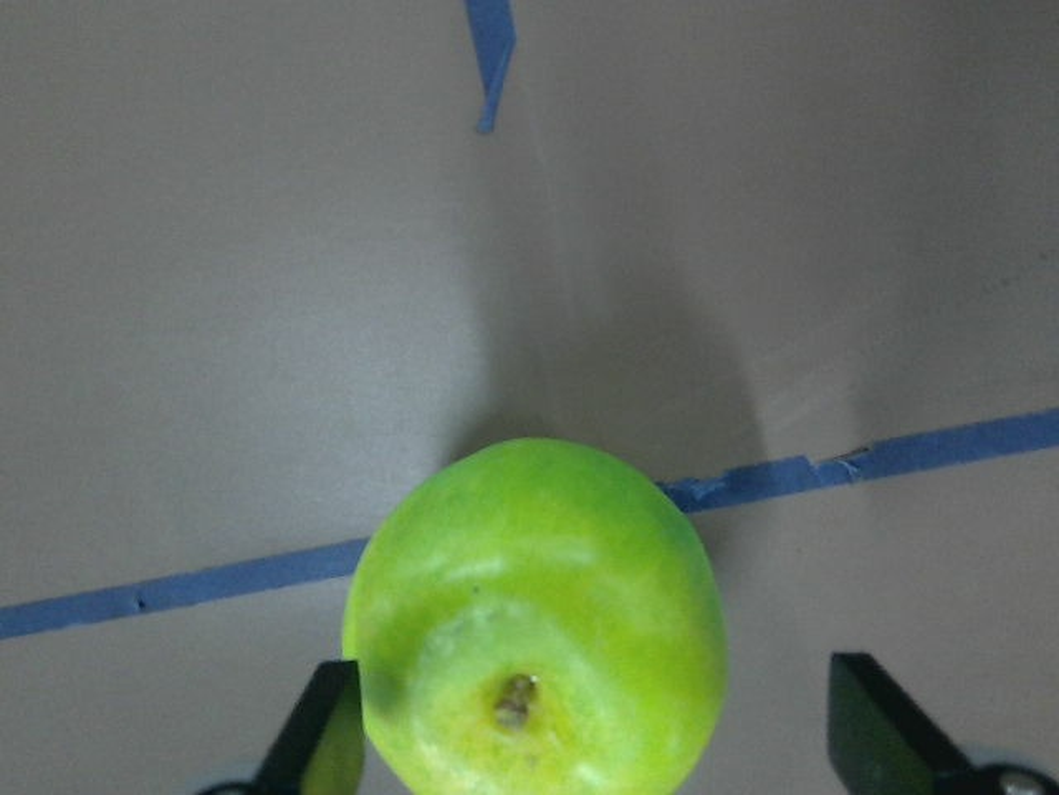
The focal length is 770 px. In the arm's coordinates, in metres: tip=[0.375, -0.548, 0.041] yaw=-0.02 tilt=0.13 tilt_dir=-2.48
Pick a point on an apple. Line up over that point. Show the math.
Apple: pixel (535, 628)
Spot straight below the gripper: (589, 674)
Gap right in the picture ~ -0.009 m
Gap up in the picture ~ 0.018 m
Picture right, in the arm's axes = (cos(yaw), sin(yaw)) = (cos(-0.02), sin(-0.02)) = (1.000, -0.020)
Picture up, in the arm's axes = (-sin(yaw), cos(yaw)) = (0.020, 1.000)
Move = gap right * picture right + gap up * picture up = -0.009 * (1.000, -0.020) + 0.018 * (0.020, 1.000) = (-0.009, 0.018) m
Goal = tip + move = (0.375, -0.548) + (-0.009, 0.018) = (0.366, -0.530) m
Distance to move = sqrt((-0.009)**2 + 0.018**2) = 0.02012 m
Lined up already (within 0.02 m)? 0.02012 >= 0.02, so no
